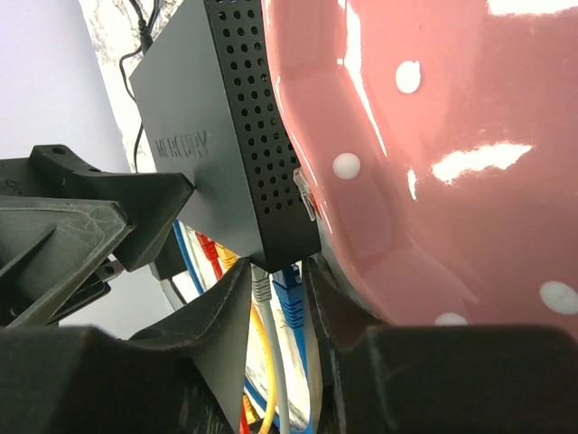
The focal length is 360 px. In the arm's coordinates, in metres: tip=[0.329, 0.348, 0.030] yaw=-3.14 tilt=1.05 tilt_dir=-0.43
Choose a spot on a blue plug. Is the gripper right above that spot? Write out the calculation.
Blue plug: at (289, 294)
Going straight down, the gripper lands at: (277, 265)
Gap right in the image: about 0.010 m
Gap up in the image: about -0.009 m
Image right, in the arm's axes = (cos(yaw), sin(yaw)) = (cos(-3.14), sin(-3.14)) = (-1.000, -0.002)
Image up, in the arm's axes = (-sin(yaw), cos(yaw)) = (0.002, -1.000)
Move = gap right * image right + gap up * image up = 0.010 * (-1.000, -0.002) + (-0.009) * (0.002, -1.000) = (-0.010, 0.009) m
Goal = tip + move = (0.329, 0.348) + (-0.010, 0.009) = (0.319, 0.357) m
Distance to move = sqrt((-0.010)^2 + 0.009^2) = 0.013 m
Lined up (within 0.02 m)? 0.013 < 0.02, so yes
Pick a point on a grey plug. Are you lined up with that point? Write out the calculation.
Grey plug: at (261, 287)
Going straight down, the gripper lands at: (277, 265)
Gap right in the image: about -0.005 m
Gap up in the image: about -0.013 m
Image right, in the arm's axes = (cos(yaw), sin(yaw)) = (cos(-3.14), sin(-3.14)) = (-1.000, -0.002)
Image up, in the arm's axes = (-sin(yaw), cos(yaw)) = (0.002, -1.000)
Move = gap right * image right + gap up * image up = -0.005 * (-1.000, -0.002) + (-0.013) * (0.002, -1.000) = (0.005, 0.013) m
Goal = tip + move = (0.329, 0.348) + (0.005, 0.013) = (0.334, 0.361) m
Distance to move = sqrt(0.005^2 + 0.013^2) = 0.014 m
Lined up (within 0.02 m)? 0.014 < 0.02, so yes
